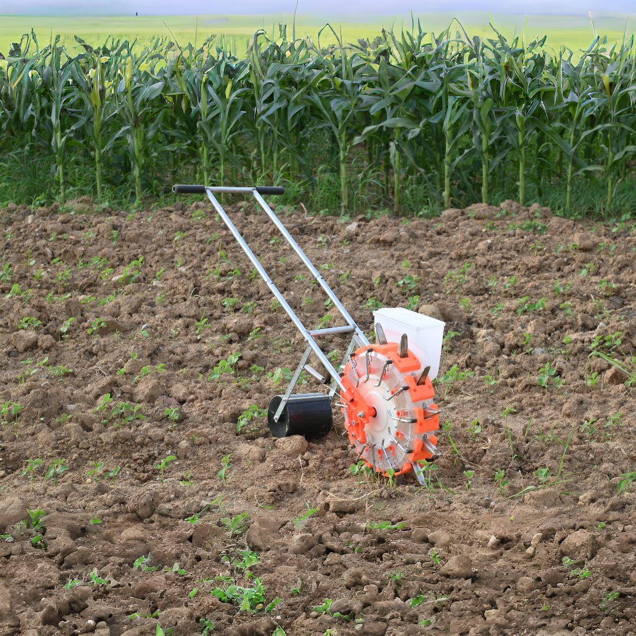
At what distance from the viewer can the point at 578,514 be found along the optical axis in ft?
20.3

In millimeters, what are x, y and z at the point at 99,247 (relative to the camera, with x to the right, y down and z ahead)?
(-1839, -593, 13437)

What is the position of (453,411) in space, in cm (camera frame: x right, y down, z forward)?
(70, 49, 828)

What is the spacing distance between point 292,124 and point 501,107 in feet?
7.14

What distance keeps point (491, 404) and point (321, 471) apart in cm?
155

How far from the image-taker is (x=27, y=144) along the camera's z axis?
1655cm

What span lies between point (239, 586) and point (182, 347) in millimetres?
4778

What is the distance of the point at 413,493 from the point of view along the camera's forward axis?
6668 millimetres

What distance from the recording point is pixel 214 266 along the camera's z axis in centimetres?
1243

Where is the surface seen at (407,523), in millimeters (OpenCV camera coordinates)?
(344, 794, 6148)

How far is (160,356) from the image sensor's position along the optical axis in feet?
32.2

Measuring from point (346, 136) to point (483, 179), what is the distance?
62.7 inches

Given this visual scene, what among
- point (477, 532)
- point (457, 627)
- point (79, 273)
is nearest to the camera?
point (457, 627)

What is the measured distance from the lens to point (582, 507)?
20.9 feet

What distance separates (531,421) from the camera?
7.98m

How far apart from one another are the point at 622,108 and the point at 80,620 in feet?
34.4

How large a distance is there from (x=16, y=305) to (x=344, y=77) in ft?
16.4

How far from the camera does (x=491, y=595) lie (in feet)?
17.0

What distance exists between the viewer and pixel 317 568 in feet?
18.2

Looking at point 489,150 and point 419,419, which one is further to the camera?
point 489,150

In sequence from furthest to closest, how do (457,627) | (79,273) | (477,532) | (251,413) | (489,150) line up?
(489,150) > (79,273) > (251,413) > (477,532) > (457,627)

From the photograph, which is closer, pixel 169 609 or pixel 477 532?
pixel 169 609

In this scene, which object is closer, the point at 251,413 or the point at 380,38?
the point at 251,413
